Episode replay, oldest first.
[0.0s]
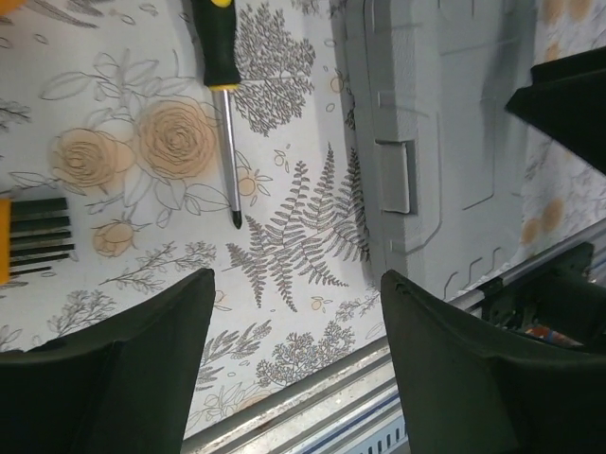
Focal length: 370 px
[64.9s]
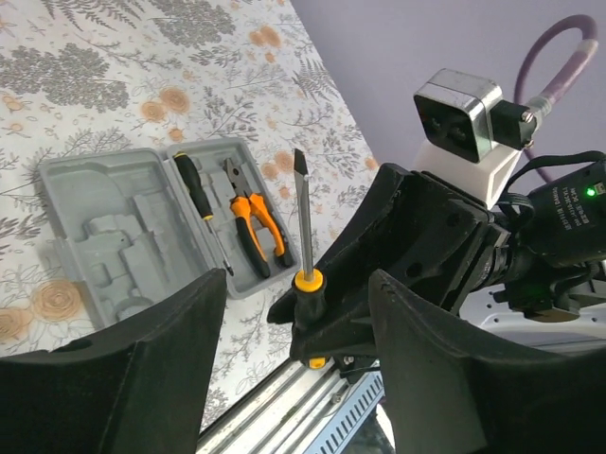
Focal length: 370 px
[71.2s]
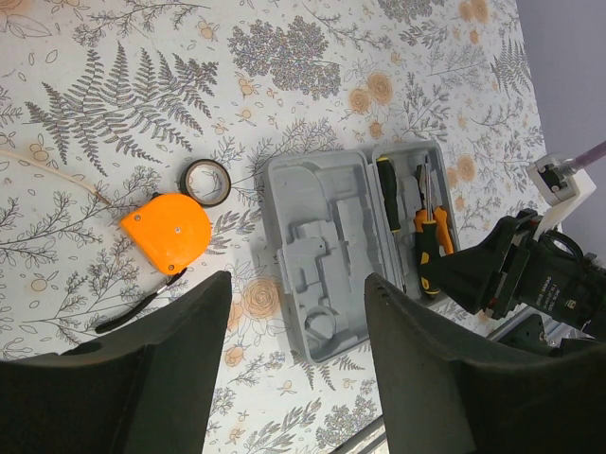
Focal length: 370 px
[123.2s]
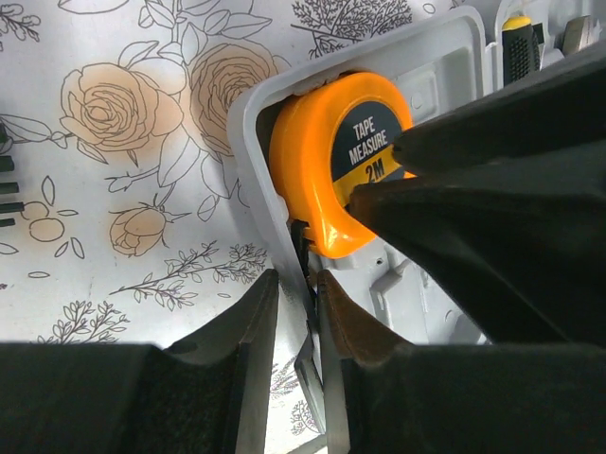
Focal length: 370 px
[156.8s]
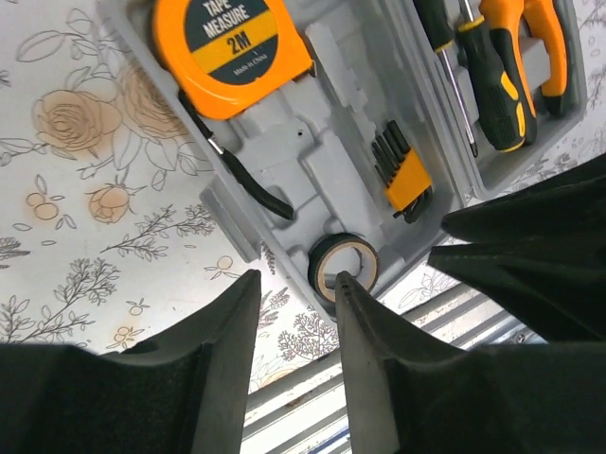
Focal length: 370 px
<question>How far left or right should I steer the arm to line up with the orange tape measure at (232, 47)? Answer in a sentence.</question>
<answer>I need to move sideways to line up with the orange tape measure at (232, 47), and the move is 27 mm left.</answer>
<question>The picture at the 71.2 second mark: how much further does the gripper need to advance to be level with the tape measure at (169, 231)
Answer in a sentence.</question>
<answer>Ignoring sideways offset, the tape measure at (169, 231) is ahead of the fingertips along the gripper's pointing direction by 104 mm.</answer>
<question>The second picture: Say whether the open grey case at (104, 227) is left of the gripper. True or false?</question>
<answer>true</answer>
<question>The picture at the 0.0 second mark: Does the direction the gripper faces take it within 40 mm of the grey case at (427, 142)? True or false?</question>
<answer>false</answer>
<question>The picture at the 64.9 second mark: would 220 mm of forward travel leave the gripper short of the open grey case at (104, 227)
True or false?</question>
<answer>false</answer>
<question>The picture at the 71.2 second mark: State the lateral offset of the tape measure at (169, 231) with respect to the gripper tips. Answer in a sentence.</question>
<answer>The TCP must translate sideways to align with the tape measure at (169, 231), by 103 mm left.</answer>
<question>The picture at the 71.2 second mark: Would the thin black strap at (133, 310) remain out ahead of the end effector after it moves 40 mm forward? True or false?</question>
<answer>true</answer>
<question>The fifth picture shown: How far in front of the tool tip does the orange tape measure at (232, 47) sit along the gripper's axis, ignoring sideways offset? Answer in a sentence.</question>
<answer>The orange tape measure at (232, 47) lies ahead of the gripper tips, along the gripper axis, by 79 mm.</answer>
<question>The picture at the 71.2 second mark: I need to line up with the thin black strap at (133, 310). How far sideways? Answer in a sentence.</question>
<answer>I need to move sideways to line up with the thin black strap at (133, 310), and the move is 130 mm left.</answer>
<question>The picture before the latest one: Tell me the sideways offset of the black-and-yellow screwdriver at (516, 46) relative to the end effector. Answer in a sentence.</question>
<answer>The left/right gap between the gripper fingers and the black-and-yellow screwdriver at (516, 46) measures 99 mm right.</answer>
